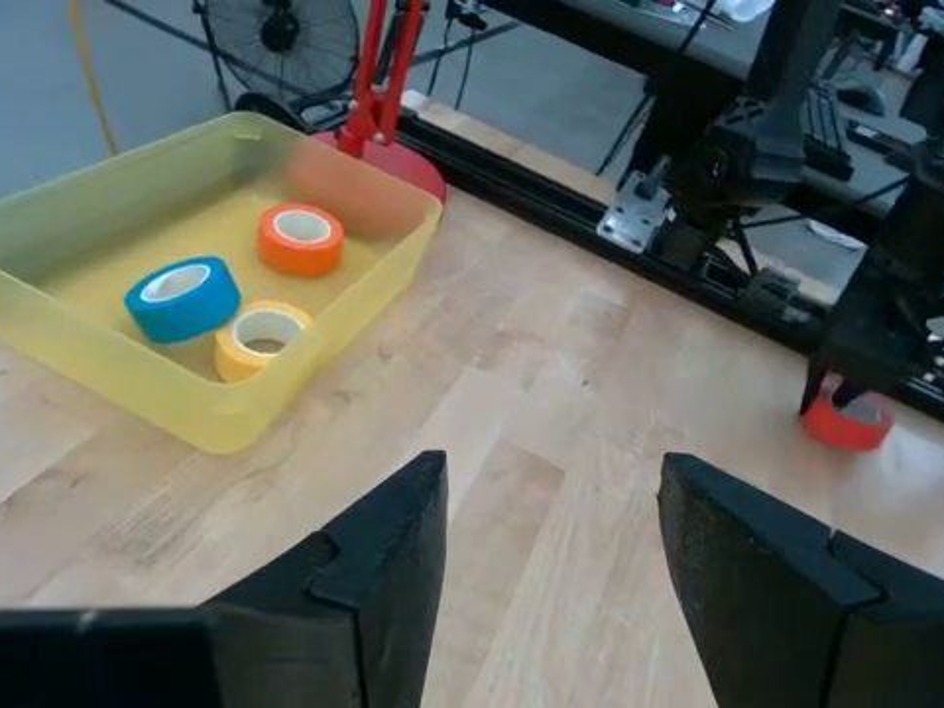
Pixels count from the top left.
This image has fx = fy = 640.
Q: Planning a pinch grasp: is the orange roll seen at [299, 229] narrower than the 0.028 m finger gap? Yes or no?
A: No
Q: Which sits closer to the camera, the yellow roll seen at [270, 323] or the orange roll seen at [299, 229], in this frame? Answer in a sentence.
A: The yellow roll is in front.
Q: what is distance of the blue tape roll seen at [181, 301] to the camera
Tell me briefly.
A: Roughly 0.368 m.
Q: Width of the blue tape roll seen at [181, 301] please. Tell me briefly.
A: Somewhere near 0.059 m.
